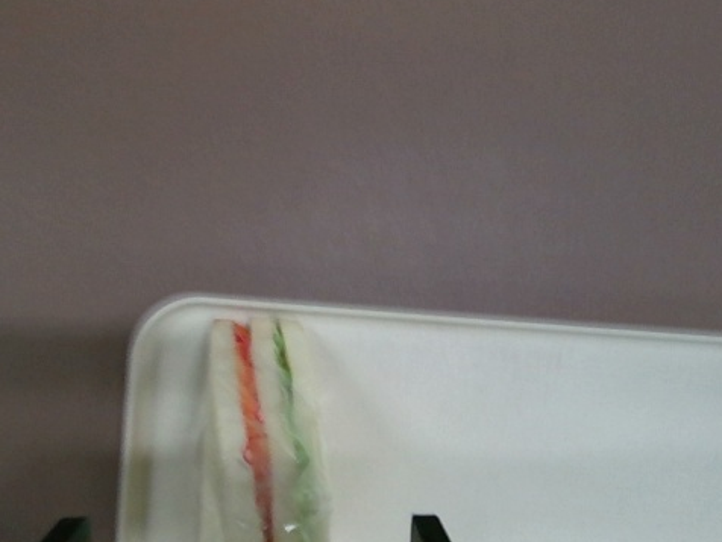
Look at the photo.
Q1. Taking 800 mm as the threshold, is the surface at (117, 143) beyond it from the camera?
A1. no

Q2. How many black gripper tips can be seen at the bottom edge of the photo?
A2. Two gripper tips

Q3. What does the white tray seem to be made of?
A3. It seems to be made of smooth plastic.

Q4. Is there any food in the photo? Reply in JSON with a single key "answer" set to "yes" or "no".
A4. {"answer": "yes"}

